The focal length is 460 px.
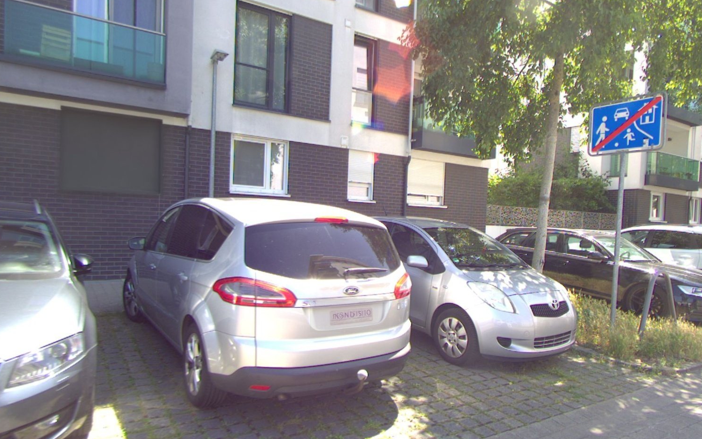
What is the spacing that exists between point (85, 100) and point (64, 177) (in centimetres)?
142

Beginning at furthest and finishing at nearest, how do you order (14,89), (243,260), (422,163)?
(422,163) > (14,89) > (243,260)

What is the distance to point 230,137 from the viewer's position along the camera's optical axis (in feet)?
34.0

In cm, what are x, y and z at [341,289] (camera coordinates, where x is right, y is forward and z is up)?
(-7, 344, -50)

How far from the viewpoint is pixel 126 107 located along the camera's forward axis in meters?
9.04

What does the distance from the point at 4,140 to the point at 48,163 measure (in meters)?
0.72

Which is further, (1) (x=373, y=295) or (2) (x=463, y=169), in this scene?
(2) (x=463, y=169)

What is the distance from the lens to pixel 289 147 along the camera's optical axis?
11032 millimetres

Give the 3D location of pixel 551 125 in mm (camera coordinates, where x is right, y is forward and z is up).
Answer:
(3353, 7797, 1510)

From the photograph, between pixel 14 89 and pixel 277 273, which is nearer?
pixel 277 273

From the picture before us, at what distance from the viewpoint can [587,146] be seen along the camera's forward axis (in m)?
6.49

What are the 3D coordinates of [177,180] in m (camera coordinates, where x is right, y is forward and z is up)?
(-3.62, 9.66, 0.77)

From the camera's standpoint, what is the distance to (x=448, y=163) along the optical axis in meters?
13.8

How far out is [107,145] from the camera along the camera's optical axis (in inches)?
358

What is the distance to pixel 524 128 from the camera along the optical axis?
836 cm

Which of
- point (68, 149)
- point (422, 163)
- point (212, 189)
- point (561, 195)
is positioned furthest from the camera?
point (561, 195)

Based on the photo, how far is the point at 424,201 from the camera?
1338cm

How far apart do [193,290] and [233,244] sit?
61 centimetres

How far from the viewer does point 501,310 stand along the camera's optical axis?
15.5 feet

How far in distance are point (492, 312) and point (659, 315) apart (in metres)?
3.20

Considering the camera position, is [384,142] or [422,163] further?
[422,163]

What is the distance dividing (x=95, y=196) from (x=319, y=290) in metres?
7.34

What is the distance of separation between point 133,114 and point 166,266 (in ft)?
20.0
